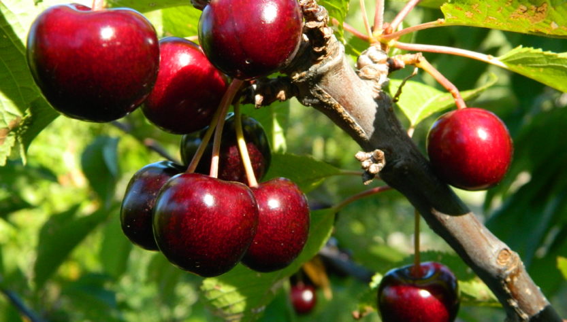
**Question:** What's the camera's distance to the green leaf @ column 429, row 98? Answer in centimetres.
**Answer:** Approximately 27.6 centimetres.

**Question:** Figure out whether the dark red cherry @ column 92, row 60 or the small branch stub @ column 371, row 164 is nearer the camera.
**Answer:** Going with the dark red cherry.

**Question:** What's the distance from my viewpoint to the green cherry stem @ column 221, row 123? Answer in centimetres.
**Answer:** 20.3 centimetres or so.

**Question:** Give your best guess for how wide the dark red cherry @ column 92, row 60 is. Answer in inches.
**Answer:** Maybe 1.0 inches.

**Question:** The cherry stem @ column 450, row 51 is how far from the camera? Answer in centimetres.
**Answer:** 22.0 centimetres, roughly.

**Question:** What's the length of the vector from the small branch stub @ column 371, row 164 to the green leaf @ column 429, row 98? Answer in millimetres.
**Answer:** 78 millimetres

